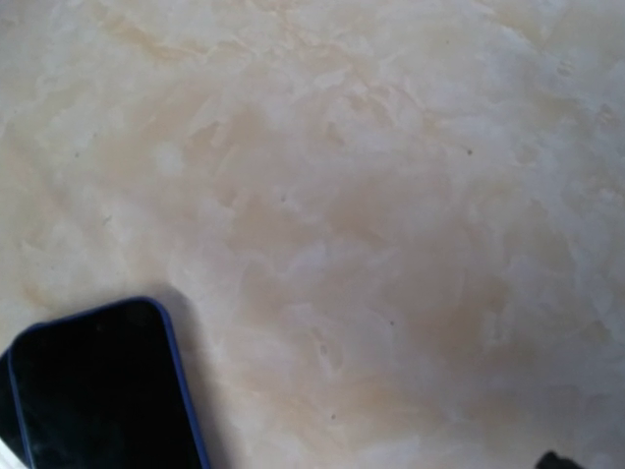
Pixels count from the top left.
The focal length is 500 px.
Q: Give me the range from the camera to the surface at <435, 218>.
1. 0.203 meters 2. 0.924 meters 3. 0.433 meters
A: 1. 0.203 meters
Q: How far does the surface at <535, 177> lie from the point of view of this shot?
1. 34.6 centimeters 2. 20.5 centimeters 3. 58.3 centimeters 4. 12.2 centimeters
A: 2. 20.5 centimeters
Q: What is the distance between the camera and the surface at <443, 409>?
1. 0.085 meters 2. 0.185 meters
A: 2. 0.185 meters
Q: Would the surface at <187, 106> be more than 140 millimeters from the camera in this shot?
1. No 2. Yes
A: 2. Yes
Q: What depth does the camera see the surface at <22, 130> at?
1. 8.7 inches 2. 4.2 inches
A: 1. 8.7 inches
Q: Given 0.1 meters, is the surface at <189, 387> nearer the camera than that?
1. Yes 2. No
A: 2. No
